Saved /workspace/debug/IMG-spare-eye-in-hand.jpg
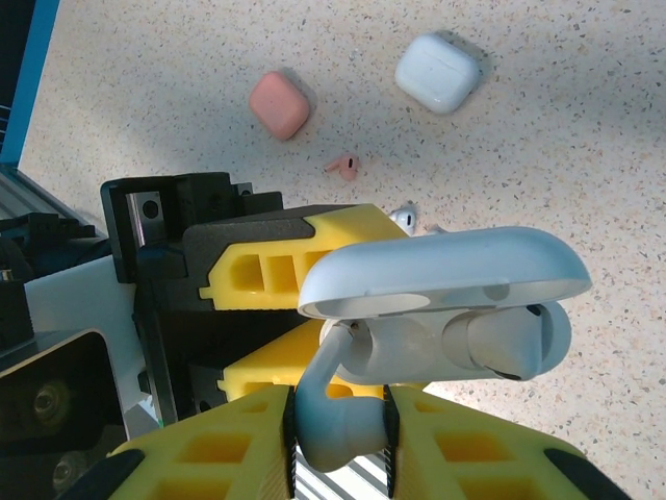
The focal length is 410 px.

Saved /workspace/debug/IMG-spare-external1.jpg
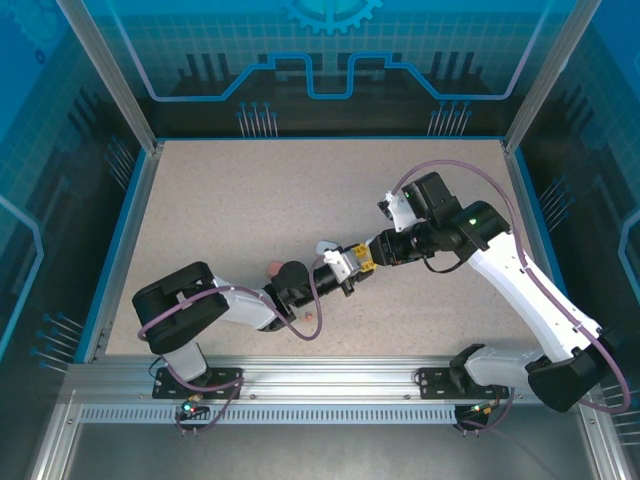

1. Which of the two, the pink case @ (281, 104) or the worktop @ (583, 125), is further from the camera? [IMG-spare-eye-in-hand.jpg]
pink case
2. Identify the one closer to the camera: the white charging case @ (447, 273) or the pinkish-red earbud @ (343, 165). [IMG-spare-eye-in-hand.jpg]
white charging case
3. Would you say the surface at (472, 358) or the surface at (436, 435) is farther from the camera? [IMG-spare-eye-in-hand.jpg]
surface at (472, 358)
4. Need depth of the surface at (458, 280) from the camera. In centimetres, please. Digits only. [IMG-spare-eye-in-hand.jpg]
7.7
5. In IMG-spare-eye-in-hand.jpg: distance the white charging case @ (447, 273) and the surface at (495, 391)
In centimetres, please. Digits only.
25.9
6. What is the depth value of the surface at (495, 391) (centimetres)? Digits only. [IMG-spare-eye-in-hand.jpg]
29.8
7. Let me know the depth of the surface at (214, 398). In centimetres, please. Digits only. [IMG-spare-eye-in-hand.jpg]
13.0
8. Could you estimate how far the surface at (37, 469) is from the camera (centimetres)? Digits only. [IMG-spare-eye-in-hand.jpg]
8.9
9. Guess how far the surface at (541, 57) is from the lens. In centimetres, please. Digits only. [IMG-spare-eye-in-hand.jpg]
28.4
